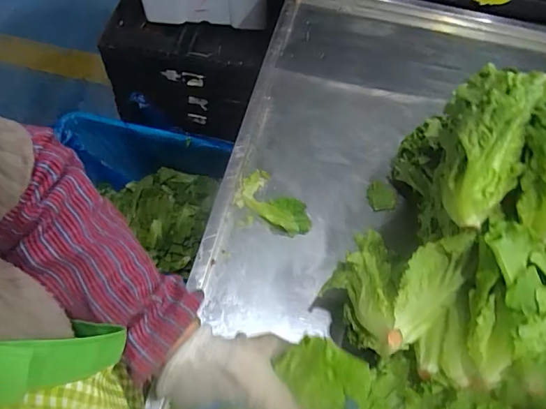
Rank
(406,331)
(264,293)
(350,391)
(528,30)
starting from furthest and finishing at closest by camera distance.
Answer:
(528,30)
(264,293)
(406,331)
(350,391)

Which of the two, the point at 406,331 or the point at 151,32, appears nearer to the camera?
the point at 406,331

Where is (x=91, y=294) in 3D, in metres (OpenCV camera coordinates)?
(-0.139, 0.068, 0.341)

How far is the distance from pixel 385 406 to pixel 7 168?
0.385 metres

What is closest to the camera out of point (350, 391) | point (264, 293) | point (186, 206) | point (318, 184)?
point (350, 391)

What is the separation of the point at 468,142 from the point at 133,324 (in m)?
0.294

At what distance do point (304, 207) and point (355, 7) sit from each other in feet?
1.401

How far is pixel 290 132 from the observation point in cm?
66.8

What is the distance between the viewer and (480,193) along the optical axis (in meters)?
0.358

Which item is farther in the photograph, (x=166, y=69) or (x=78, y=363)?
(x=166, y=69)

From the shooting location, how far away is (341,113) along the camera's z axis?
2.287 ft

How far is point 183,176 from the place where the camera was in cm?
135.1

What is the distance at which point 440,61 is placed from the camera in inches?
33.59

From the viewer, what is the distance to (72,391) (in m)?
0.239

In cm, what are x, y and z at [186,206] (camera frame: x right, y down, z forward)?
(-24.4, 0.7, 126.9)

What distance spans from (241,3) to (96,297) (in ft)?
2.776

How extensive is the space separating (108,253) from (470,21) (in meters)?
0.755

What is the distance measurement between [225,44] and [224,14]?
70mm

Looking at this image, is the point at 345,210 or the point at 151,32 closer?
the point at 345,210

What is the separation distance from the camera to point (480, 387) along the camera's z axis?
0.391 metres

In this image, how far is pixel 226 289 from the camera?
21.92 inches

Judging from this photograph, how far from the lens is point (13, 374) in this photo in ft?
0.660

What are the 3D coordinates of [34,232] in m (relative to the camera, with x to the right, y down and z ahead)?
(-0.178, 0.021, 0.334)
